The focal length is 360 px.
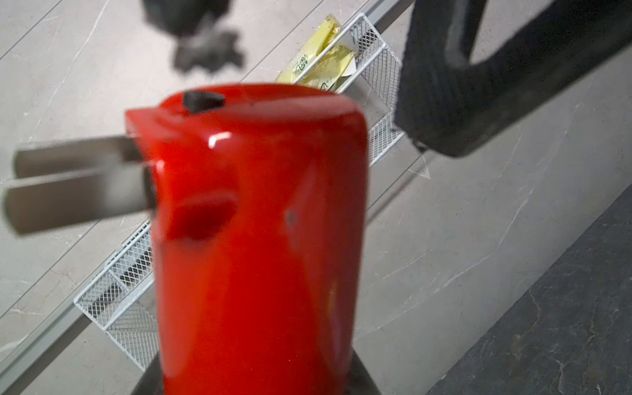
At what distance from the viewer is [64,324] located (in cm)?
47.3

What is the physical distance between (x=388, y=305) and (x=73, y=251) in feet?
1.49

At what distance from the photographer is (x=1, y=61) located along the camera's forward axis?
44.1 centimetres

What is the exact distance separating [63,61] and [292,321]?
0.57 metres

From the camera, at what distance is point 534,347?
50.9 centimetres

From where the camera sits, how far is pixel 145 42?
471 millimetres

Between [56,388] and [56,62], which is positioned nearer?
[56,62]

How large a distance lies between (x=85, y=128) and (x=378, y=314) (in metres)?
0.49

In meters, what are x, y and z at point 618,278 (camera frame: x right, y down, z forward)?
(0.345, 0.083, 0.503)

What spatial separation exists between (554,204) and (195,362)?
63.6 cm

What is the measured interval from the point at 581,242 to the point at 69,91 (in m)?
0.74

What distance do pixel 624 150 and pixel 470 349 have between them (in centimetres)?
34.7

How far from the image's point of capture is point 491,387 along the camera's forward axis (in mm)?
510

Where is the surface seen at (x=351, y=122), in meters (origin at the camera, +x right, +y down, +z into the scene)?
(0.005, -0.012, 0.060)

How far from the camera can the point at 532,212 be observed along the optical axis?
585mm

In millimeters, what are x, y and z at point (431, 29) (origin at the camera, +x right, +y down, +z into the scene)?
(24, -34, 79)

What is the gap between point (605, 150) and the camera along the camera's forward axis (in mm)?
597

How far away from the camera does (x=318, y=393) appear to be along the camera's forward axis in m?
0.07

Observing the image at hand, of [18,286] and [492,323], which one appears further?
[492,323]

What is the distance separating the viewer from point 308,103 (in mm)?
60
